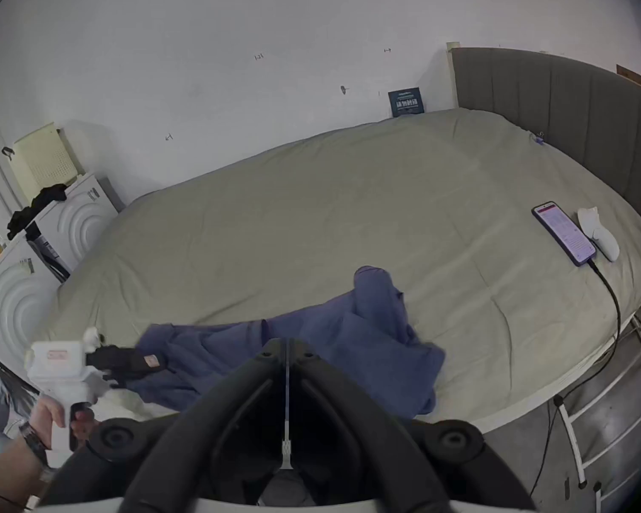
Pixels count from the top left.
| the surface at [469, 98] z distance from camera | 32.1 inches. |
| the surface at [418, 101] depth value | 40.4 inches. |
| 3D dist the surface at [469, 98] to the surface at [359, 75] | 21.2 inches. |
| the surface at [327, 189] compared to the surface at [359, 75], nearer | The surface at [327, 189]. |
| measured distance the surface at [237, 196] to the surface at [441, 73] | 46.9 inches. |
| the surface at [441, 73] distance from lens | 36.1 inches. |
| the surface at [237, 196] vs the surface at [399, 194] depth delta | 9.1 inches. |
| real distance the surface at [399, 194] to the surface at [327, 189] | 7.8 inches. |
